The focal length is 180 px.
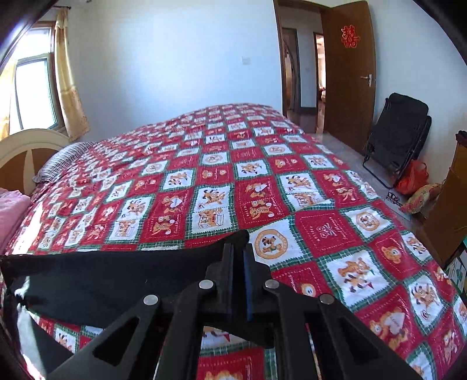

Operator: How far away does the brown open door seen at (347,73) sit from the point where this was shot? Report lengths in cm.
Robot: Somewhere near 145 centimeters.
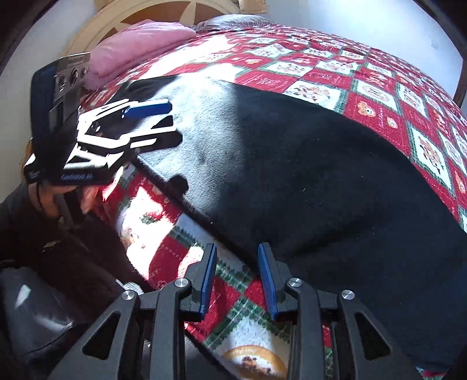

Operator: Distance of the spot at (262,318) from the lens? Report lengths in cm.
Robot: Maybe 10 centimeters.
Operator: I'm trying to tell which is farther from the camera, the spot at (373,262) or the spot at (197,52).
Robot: Looks like the spot at (197,52).
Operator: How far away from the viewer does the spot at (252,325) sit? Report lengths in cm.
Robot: 10 centimeters.
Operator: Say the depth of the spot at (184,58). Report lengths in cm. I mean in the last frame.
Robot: Somewhere near 37 centimeters.
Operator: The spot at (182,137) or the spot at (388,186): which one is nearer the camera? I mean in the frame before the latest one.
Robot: The spot at (182,137) sits closer.
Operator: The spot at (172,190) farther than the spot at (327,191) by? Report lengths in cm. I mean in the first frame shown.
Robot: Approximately 7 centimeters.
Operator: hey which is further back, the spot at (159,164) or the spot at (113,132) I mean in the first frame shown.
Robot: The spot at (113,132), it's more distant.
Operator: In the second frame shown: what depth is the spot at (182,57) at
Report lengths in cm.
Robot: Roughly 38 centimeters from the viewpoint.
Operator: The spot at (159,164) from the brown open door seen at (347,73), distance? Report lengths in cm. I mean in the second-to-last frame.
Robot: Close to 236 centimeters.
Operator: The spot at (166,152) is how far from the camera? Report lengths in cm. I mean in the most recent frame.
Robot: 17 centimeters, roughly.
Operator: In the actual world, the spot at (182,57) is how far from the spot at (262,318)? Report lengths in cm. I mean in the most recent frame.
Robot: The distance is about 59 centimeters.
